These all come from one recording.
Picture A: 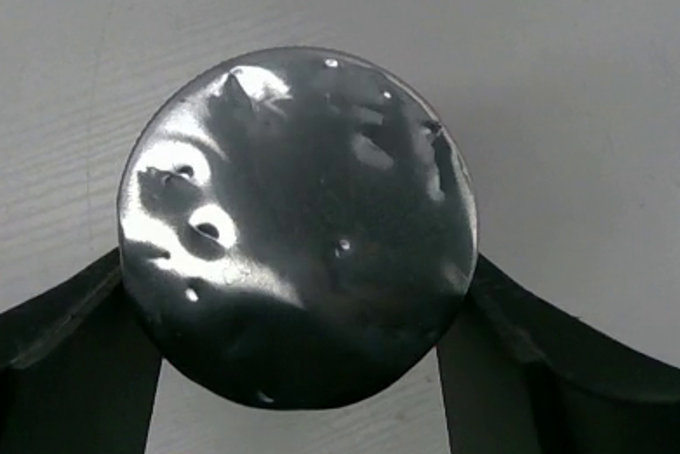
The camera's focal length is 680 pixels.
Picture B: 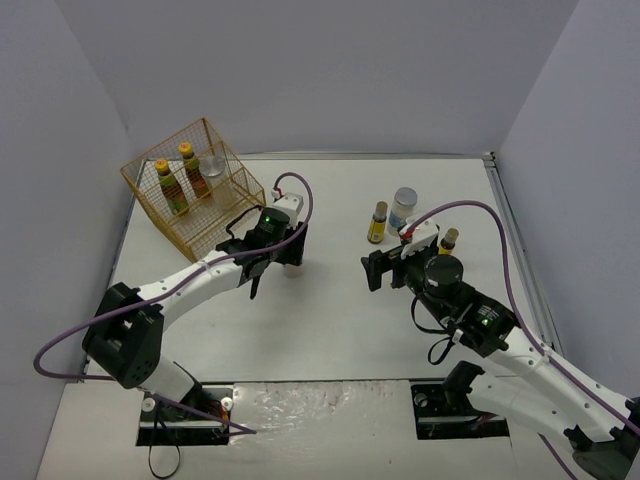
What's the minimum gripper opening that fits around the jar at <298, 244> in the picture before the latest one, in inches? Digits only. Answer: 2.1
